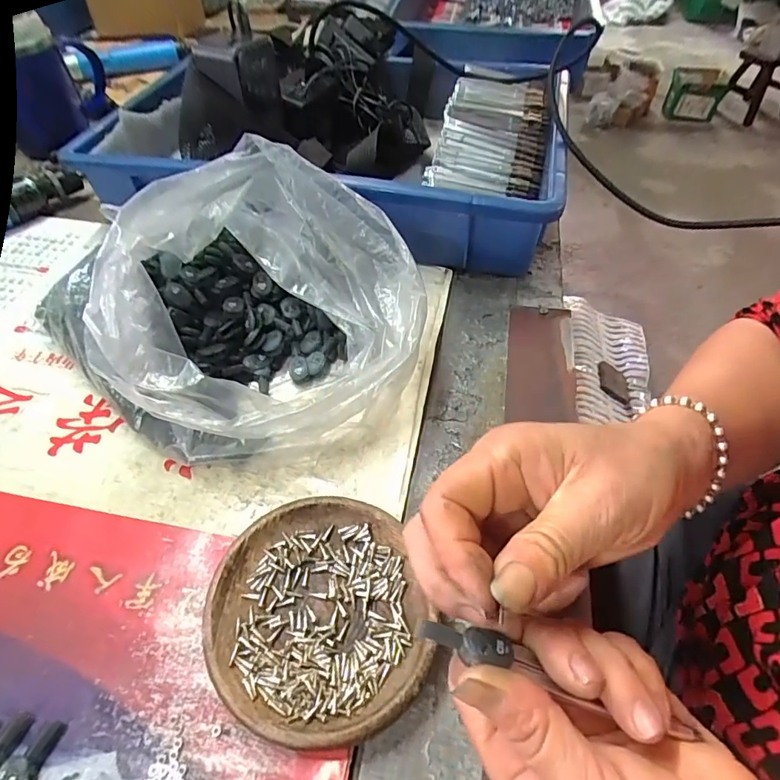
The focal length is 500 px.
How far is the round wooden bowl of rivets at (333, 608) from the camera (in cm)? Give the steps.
Edge pixels: (318, 497), (318, 751)
Physical size: about 12.9 cm
Apparent size = 751 - 497 = 254 px
Depth = focal length * physical size / apparent size = 500 * 12.9 / 254 = 25.4 cm
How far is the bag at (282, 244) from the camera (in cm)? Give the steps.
Edge pixels: (133, 195), (370, 431)
Physical size: about 22.3 cm
Apparent size = sqrt((370 - 133)^2 + (431 - 195)^2) = 334 px
Depth = focal length * physical size / apparent size = 500 * 22.3 / 334 = 33.4 cm
